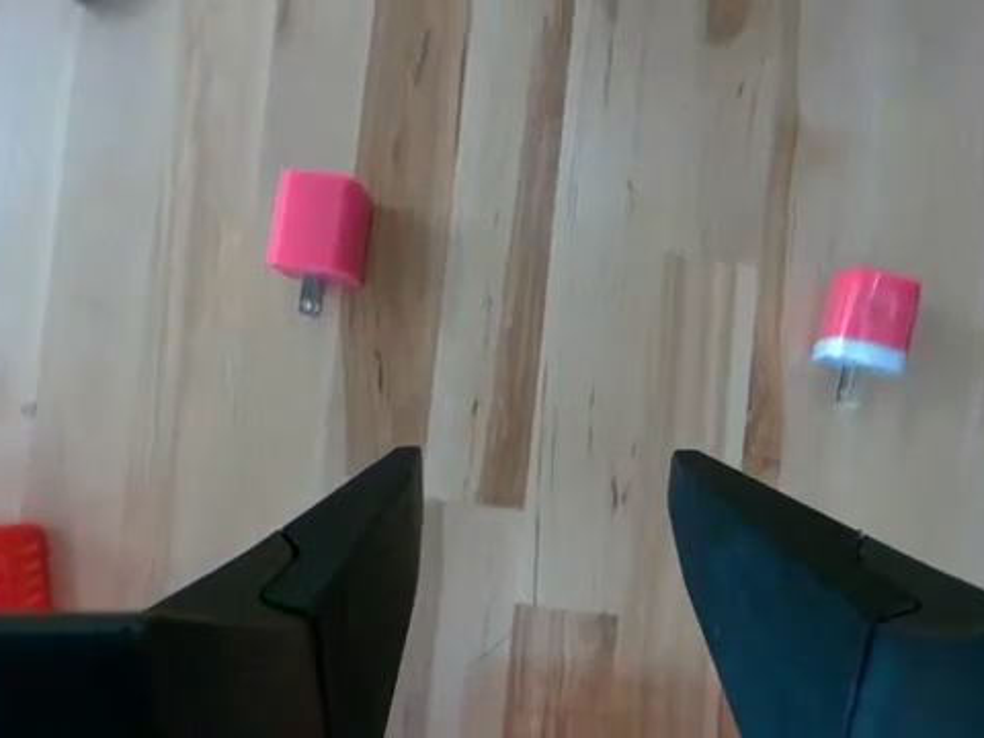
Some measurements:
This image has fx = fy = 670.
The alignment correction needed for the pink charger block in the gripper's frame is 7.3 cm to the left and 3.0 cm up.
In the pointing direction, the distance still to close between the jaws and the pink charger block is 16.7 cm.
